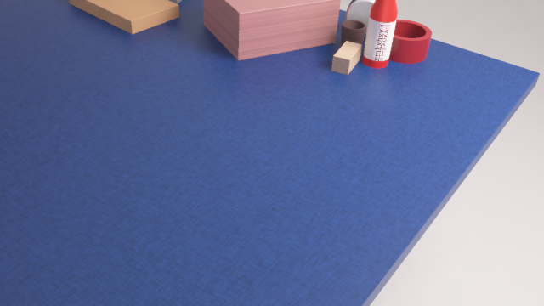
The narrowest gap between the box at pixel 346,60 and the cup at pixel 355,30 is 2.7 centimeters.
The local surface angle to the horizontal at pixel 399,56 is 90°.
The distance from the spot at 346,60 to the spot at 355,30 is 10.4 centimeters.
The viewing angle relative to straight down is 54°.
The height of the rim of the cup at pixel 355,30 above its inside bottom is 4.0 centimeters.
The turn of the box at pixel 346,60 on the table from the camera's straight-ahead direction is 22°.
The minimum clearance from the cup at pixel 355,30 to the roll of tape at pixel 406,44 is 2.8 centimeters.
